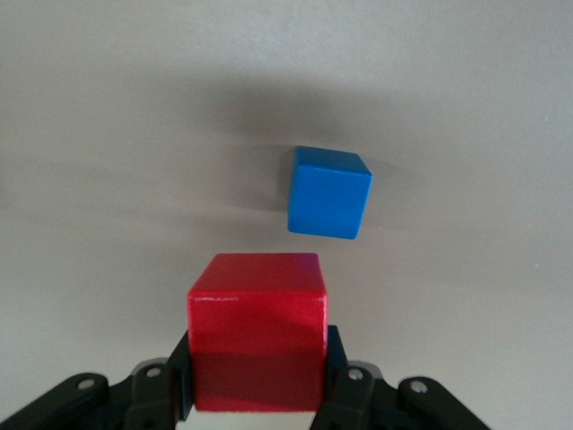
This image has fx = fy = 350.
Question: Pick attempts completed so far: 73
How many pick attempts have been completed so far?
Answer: 73 pick attempts

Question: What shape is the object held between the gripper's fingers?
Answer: It is shaped like a cube.

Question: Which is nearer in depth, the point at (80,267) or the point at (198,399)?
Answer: the point at (198,399)

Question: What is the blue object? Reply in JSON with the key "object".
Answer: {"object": "block"}

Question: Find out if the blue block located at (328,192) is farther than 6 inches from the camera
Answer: yes

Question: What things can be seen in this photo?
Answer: A red block, a blue block and a black gripper are in view over a plain pale surface.

